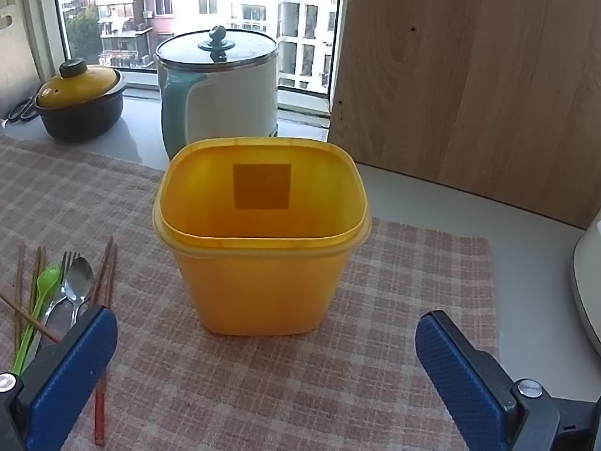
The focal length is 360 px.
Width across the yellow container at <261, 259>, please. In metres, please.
about 0.134 m
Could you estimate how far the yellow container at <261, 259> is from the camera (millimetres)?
about 215 mm
